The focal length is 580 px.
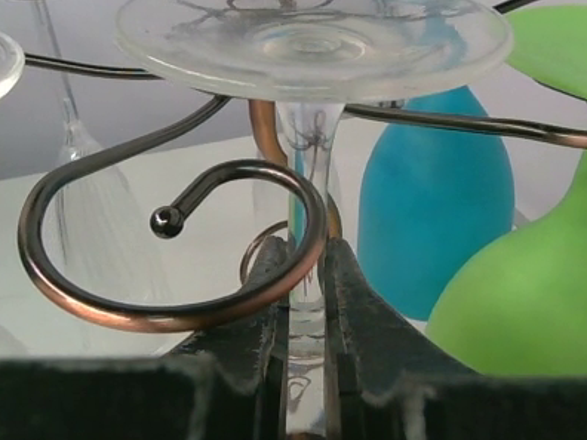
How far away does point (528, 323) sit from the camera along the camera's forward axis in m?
0.204

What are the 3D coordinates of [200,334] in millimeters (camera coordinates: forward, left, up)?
(90, 14, -17)

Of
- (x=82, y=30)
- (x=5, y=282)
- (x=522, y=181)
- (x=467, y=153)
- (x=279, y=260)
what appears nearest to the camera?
(x=279, y=260)

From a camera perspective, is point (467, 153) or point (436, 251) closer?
point (467, 153)

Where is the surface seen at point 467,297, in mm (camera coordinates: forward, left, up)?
(228, -69, -30)

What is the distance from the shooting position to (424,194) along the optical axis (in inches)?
11.26

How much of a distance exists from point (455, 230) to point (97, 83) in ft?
1.992

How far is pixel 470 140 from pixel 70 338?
399 mm

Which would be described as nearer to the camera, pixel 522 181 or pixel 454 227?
pixel 454 227

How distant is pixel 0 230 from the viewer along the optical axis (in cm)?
64.7

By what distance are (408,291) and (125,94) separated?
0.584 m

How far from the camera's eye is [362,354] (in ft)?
0.261

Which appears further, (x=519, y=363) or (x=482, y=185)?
(x=482, y=185)

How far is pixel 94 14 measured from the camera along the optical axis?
711 millimetres

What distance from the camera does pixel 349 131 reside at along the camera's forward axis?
82.3cm

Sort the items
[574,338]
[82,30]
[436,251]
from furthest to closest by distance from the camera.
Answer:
[82,30] → [436,251] → [574,338]

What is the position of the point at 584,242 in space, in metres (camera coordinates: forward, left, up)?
(0.195, -0.100, -0.008)

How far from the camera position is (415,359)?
0.252ft

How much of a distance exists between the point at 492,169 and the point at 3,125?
2.211ft

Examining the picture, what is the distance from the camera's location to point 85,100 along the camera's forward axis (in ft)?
2.521

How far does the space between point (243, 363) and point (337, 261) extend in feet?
0.169

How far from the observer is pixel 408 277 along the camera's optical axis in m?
0.314
